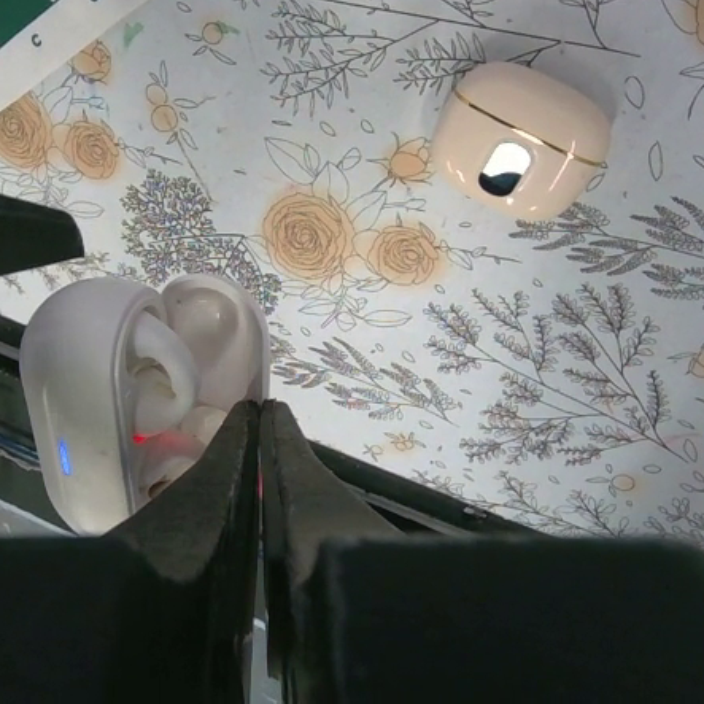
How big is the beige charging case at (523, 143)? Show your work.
Physical size ≈ 5.2 cm
Edge pixels: (445, 105), (590, 177)
Apparent size = √((590 − 445)² + (177 − 105)²) = 162 px
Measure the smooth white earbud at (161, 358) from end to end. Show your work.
Physical size ≈ 2.2 cm
Edge pixels: (157, 318), (168, 427)
Apparent size = √((168 − 157)² + (427 − 318)²) = 110 px
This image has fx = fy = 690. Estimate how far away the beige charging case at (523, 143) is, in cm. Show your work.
Depth = focal length × physical size ÷ apparent size = 690 × 5.2 ÷ 162 = 22.1 cm
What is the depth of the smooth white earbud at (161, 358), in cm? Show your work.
Depth = focal length × physical size ÷ apparent size = 690 × 2.2 ÷ 110 = 13.8 cm
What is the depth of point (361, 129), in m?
0.261
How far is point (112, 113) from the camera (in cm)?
29.7
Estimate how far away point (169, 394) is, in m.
0.132
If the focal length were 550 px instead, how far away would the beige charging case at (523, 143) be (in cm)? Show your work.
Depth = focal length × physical size ÷ apparent size = 550 × 5.2 ÷ 162 = 17.7 cm
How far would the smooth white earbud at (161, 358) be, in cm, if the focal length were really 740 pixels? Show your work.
Depth = focal length × physical size ÷ apparent size = 740 × 2.2 ÷ 110 = 14.8 cm
